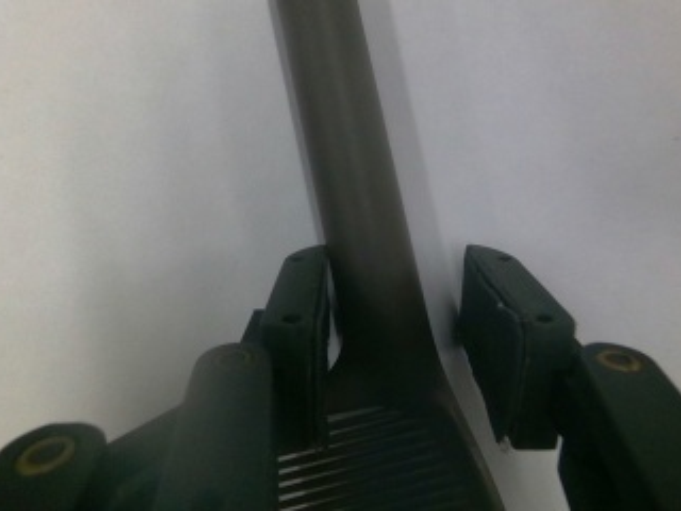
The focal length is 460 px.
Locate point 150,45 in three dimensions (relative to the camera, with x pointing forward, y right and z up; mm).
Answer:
(121, -50, 55)

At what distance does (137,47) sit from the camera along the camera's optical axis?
122 millimetres

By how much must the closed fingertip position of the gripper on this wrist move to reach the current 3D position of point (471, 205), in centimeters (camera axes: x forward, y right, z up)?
(0.0, 2.0, 1.8)

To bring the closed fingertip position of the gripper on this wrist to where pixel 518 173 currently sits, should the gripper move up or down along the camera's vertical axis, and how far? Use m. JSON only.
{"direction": "up", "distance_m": 0.026}

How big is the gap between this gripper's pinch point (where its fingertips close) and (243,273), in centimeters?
3.6

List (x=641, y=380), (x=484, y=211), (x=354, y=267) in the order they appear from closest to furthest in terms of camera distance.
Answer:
(x=641, y=380)
(x=354, y=267)
(x=484, y=211)

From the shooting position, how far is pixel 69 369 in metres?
0.11

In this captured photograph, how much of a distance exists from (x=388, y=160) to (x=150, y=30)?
7.8 cm

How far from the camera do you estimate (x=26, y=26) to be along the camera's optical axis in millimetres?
124

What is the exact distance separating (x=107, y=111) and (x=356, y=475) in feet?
0.35

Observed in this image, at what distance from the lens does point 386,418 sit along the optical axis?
84mm

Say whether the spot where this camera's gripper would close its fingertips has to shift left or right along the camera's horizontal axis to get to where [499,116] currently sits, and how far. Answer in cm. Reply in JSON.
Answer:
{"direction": "right", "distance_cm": 2.7}

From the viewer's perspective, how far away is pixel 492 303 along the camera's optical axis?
3.01 inches

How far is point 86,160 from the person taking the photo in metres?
0.12

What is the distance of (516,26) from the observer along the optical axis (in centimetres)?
11.5

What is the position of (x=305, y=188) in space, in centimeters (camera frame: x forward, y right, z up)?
(11.5, -0.9, 1.7)

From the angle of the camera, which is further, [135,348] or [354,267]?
[135,348]

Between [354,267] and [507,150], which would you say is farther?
[507,150]

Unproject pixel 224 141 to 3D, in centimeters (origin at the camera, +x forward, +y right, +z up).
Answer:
(11.7, -2.9, 2.9)

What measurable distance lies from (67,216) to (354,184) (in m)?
0.08

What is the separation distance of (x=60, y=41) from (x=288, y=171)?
0.07 meters

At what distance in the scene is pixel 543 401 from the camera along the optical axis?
0.07m

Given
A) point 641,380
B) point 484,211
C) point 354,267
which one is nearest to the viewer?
point 641,380

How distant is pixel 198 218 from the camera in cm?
11.6

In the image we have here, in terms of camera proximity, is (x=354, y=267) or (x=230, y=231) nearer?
(x=354, y=267)

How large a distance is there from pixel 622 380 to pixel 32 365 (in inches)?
4.96
